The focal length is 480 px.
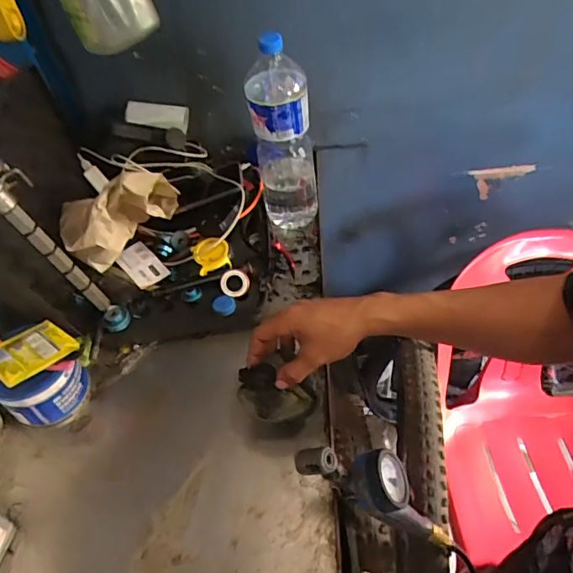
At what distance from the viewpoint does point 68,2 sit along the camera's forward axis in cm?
34.4

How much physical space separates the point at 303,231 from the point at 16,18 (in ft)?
1.693

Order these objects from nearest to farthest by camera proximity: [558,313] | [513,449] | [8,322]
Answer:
[558,313]
[8,322]
[513,449]

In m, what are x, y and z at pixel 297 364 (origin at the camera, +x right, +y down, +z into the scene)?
(0.011, 0.084, 0.522)

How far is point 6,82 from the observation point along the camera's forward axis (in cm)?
65.9

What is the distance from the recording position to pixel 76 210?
25.90 inches

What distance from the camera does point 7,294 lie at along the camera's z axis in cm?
58.7

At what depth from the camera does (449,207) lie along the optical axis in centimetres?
110.6

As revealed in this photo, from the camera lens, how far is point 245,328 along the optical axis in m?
0.680

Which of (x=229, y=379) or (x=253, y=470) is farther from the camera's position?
(x=229, y=379)

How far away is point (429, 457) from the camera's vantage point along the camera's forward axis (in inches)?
28.40

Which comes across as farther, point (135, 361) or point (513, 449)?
point (513, 449)

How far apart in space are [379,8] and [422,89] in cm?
29.3

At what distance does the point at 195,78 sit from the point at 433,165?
530 millimetres

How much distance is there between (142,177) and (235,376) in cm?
29.8

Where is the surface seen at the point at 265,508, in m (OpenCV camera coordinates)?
(-0.023, 0.249, 0.543)

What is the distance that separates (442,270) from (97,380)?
34.56 inches

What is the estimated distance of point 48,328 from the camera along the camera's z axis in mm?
603

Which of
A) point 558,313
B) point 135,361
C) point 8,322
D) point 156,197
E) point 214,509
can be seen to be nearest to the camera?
point 558,313

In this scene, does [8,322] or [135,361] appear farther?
[135,361]

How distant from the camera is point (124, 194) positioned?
2.127ft

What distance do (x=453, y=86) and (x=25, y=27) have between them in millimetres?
682

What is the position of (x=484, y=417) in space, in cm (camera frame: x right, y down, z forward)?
(41.7, 27.5, 101.8)
